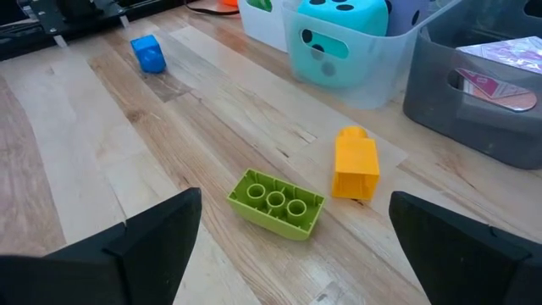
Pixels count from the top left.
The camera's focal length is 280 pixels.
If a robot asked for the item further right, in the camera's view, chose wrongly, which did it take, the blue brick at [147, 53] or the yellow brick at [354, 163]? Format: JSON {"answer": "the blue brick"}
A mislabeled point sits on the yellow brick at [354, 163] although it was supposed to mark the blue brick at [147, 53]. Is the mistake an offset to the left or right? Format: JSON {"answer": "right"}
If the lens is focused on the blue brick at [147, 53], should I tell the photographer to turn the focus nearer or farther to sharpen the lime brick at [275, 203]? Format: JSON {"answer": "nearer"}
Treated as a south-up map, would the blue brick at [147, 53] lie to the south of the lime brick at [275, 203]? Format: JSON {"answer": "yes"}
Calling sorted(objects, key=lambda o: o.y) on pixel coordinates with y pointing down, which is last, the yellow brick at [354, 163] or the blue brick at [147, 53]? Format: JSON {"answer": "the yellow brick"}
